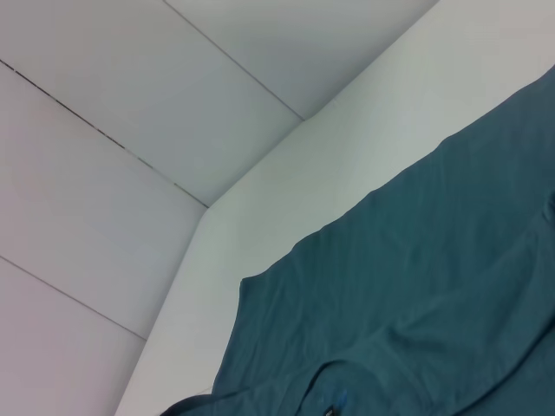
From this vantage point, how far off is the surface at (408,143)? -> about 640 millimetres
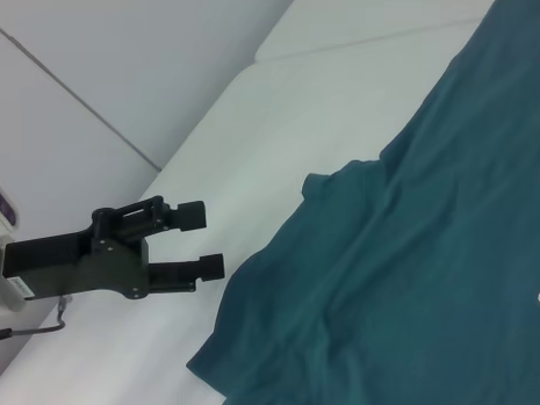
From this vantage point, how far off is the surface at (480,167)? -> about 425 millimetres
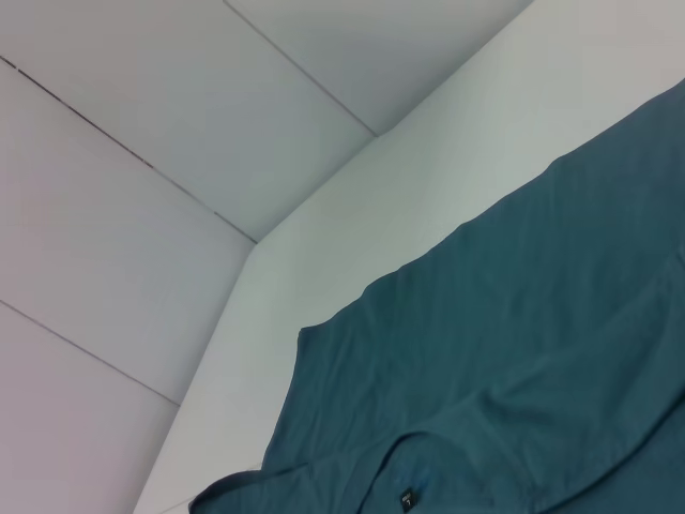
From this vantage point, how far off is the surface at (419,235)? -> about 708 millimetres
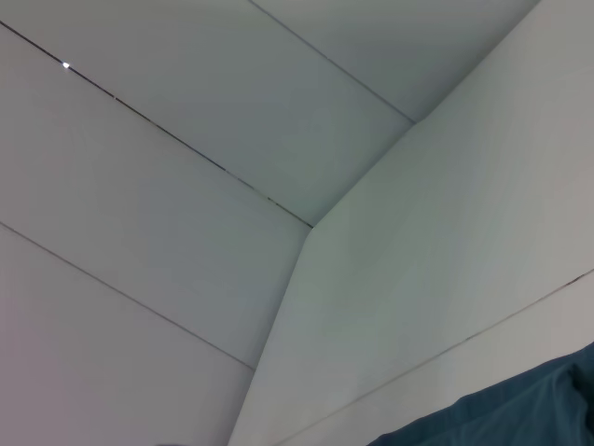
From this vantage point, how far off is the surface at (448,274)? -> about 605 millimetres
